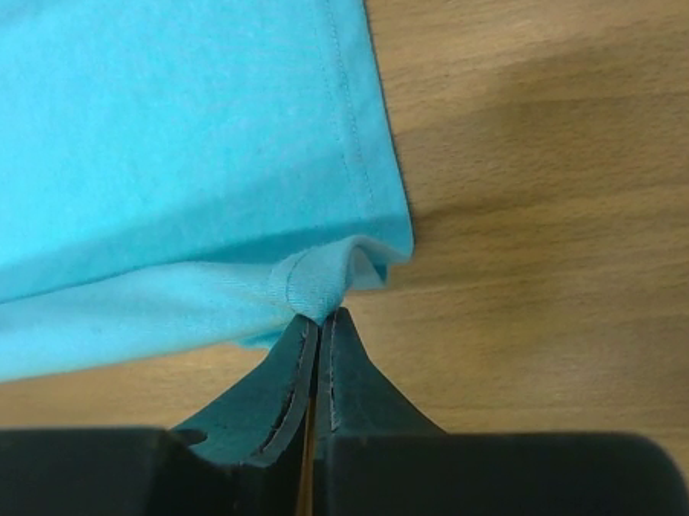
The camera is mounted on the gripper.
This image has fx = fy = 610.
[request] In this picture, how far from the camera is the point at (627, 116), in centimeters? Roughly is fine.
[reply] 18 centimeters
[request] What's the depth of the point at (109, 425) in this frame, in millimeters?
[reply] 272 millimeters
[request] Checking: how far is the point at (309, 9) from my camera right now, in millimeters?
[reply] 199 millimeters
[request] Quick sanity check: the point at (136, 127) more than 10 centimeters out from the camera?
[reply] yep
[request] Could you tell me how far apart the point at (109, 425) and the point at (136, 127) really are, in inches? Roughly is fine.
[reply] 5 inches
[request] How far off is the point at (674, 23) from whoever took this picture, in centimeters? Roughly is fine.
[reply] 17 centimeters
